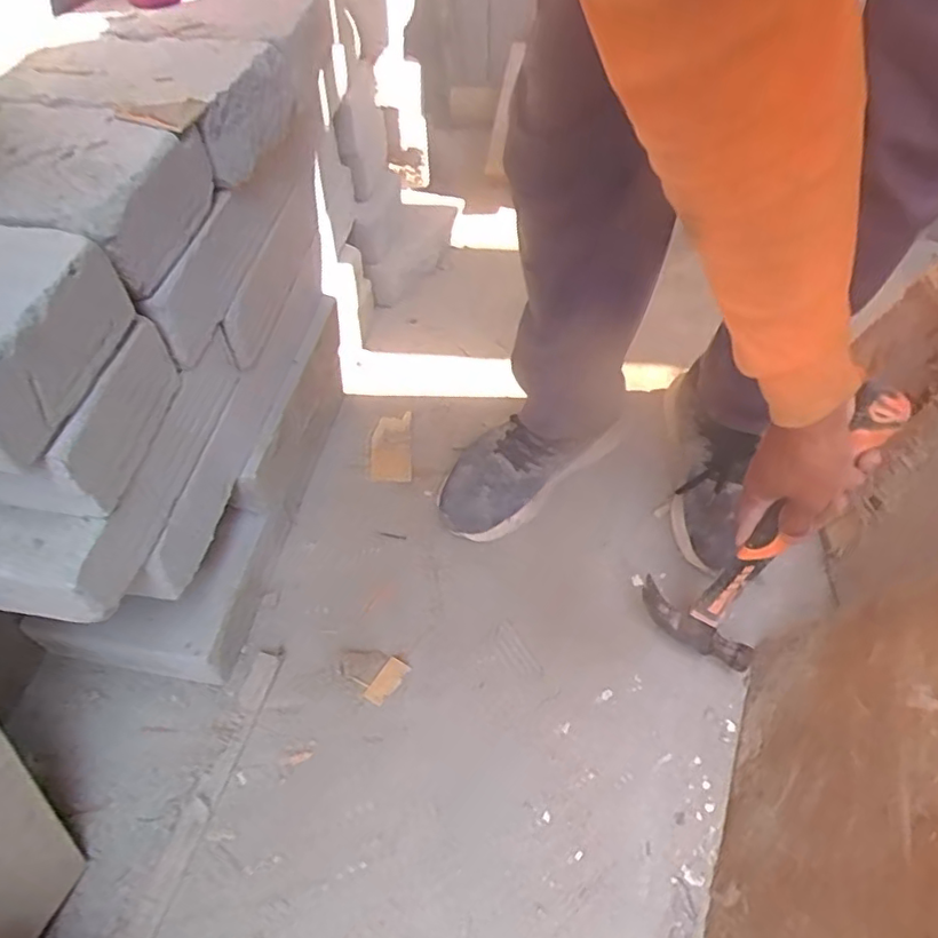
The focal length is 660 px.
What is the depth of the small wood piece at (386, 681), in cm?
69.5
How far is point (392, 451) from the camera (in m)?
0.862
